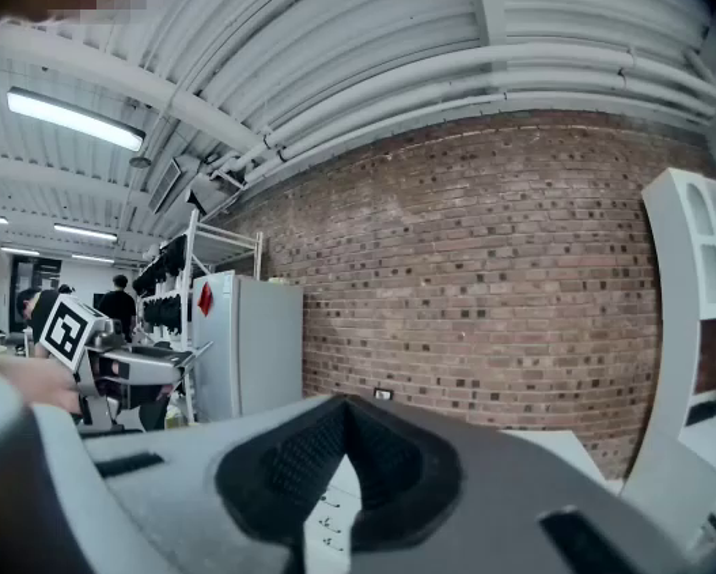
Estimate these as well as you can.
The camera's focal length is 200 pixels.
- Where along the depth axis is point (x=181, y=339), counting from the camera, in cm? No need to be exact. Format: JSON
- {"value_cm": 101}
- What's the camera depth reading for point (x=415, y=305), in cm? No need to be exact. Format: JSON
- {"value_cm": 107}
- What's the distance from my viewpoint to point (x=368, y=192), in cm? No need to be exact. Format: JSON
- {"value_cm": 127}
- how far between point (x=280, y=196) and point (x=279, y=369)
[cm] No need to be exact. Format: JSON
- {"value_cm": 141}
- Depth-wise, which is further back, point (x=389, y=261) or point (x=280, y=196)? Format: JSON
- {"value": "point (x=280, y=196)"}
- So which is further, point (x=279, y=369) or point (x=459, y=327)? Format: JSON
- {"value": "point (x=279, y=369)"}
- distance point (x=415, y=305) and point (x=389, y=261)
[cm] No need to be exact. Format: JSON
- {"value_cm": 29}
